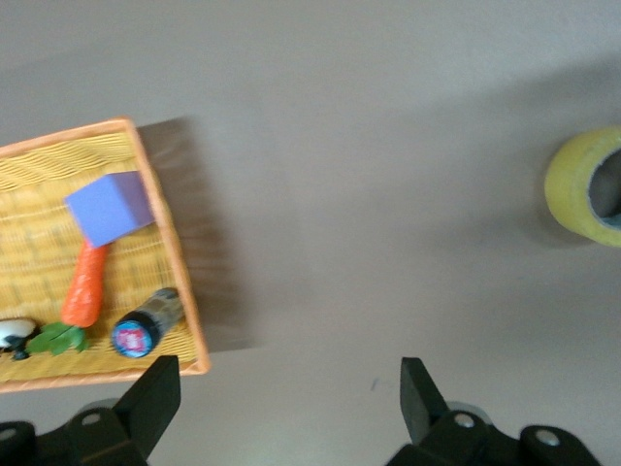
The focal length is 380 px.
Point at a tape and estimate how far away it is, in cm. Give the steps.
Position in the image: (580, 177)
Endpoints: (582, 133), (582, 235)
Size in pixels = 235 - 133 = 102 px
Physical size ~ 9.8 cm
Depth = focal length * physical size / size in pixels = 380 * 9.8 / 102 = 36.5 cm
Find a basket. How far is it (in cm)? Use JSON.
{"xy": [44, 169], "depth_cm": 42.6}
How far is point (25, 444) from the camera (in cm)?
9.9
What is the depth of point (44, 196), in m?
0.459
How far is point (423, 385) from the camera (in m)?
0.126
